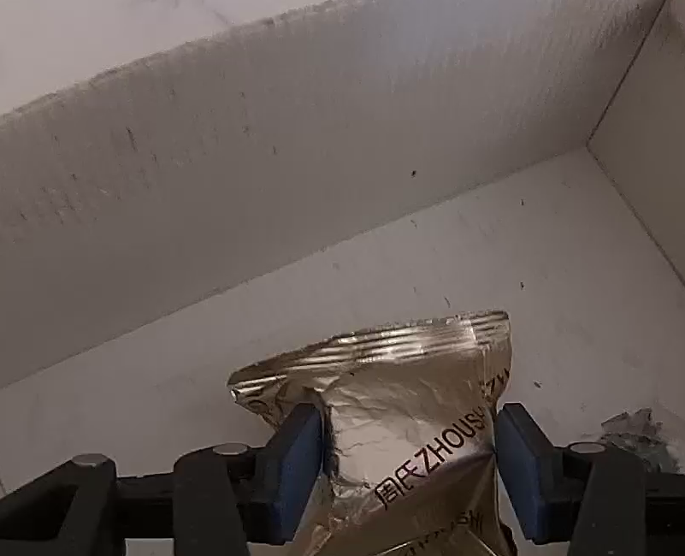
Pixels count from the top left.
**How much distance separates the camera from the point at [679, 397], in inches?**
Roughly 8.6 inches.

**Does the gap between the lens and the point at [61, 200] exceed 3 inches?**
Yes.

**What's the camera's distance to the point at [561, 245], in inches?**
Close to 9.7 inches.

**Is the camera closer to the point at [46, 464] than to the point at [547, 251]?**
Yes.

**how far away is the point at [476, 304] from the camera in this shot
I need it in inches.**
I'd say 9.2 inches.

